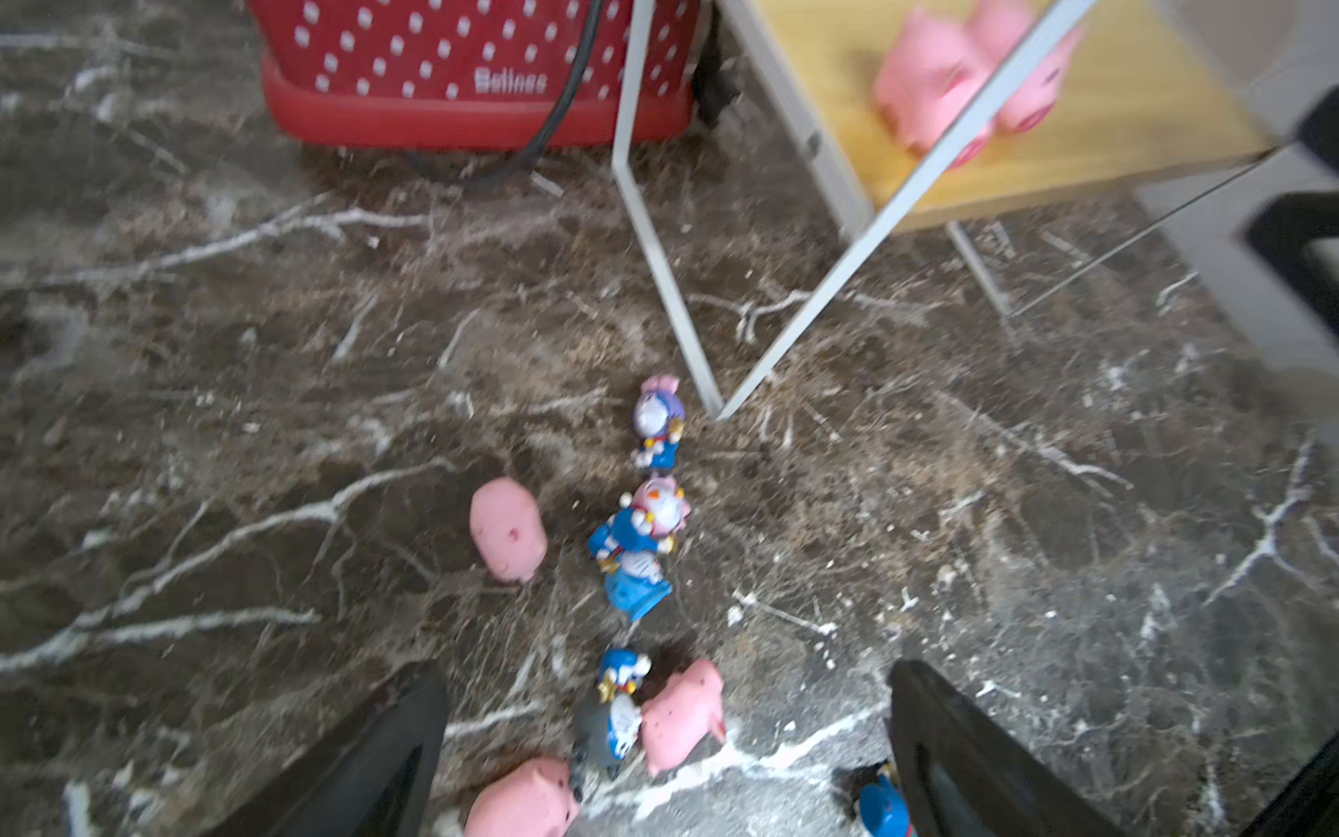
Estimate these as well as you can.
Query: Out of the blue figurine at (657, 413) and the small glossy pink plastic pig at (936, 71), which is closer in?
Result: The closer one is the small glossy pink plastic pig.
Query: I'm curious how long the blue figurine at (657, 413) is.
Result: About 52 mm, I think.
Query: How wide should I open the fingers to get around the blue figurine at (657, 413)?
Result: Best guess: 29 mm.
